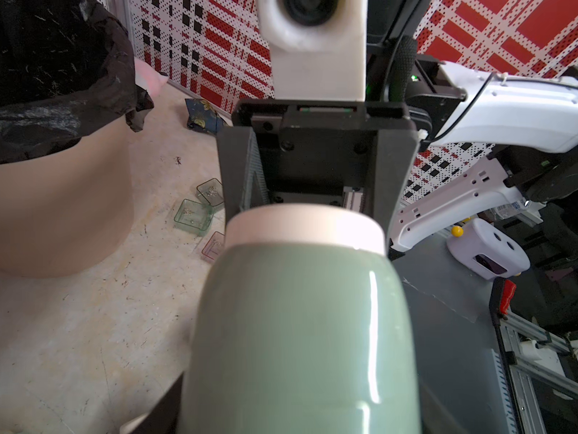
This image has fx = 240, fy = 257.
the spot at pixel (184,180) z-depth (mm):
530
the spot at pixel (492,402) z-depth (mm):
551
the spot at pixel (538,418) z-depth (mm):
570
